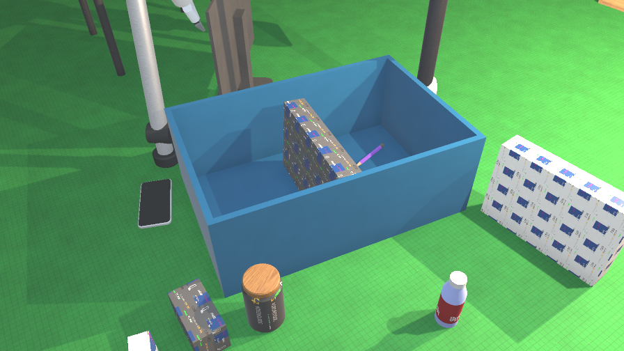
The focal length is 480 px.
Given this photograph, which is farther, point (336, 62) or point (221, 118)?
point (336, 62)

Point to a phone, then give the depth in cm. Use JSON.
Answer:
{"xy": [155, 203], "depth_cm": 117.7}

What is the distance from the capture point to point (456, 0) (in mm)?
2094

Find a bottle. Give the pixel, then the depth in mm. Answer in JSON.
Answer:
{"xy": [451, 300], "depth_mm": 865}

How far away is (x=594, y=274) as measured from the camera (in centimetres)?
96.9

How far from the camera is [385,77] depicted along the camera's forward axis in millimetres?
1309

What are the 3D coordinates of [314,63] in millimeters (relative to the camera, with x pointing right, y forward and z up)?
(9, 1698, 396)

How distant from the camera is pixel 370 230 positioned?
1.044 metres

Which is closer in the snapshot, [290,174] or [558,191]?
[558,191]

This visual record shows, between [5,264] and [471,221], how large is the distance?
1.057 m

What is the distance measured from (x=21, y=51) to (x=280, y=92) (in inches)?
47.68

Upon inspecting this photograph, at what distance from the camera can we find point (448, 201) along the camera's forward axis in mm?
1101

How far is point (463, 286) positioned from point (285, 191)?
0.518 meters

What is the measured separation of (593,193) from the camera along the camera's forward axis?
903 mm

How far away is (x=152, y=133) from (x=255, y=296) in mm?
586

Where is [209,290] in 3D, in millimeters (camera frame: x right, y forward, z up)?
(-213, 996, -239)

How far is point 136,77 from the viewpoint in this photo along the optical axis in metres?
1.646

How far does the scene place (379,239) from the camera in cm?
108.0

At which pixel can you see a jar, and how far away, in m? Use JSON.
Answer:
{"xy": [263, 297], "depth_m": 0.845}

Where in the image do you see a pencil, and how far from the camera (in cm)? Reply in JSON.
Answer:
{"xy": [370, 154], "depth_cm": 129.7}

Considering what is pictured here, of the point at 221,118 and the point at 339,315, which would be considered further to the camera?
the point at 221,118
